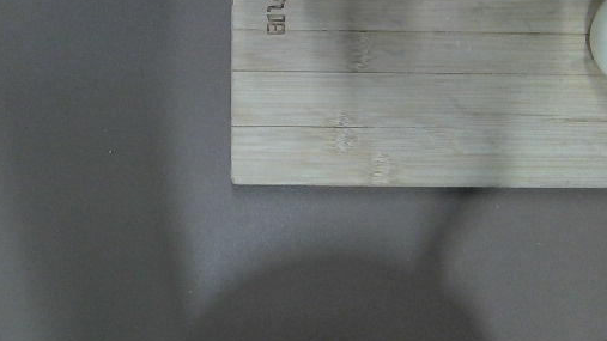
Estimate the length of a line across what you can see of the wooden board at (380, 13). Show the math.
Physical size ≈ 19.5 cm
Edge pixels: (232, 12), (591, 15)
Size in the image = √((591 − 232)² + (15 − 12)²) = 359 px
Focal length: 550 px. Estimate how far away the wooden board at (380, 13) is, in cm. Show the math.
Distance = focal length × physical size / size in the image = 550 × 19.5 / 359 = 29.9 cm
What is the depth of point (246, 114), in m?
0.30
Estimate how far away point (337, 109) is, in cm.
30.5
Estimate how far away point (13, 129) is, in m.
0.32
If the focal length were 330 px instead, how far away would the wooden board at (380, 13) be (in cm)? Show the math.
Distance = focal length × physical size / size in the image = 330 × 19.5 / 359 = 17.9 cm
